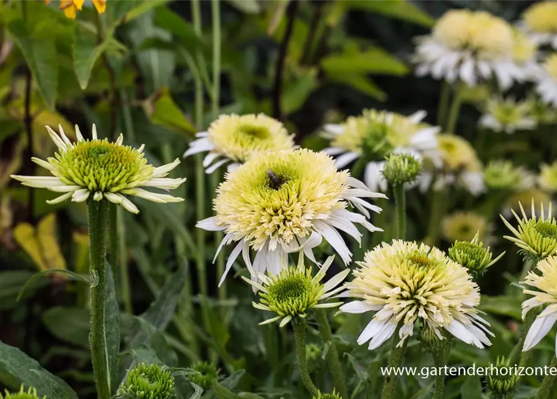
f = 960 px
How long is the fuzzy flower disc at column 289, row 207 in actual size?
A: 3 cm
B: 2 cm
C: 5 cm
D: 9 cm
D

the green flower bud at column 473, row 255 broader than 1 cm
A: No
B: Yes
B

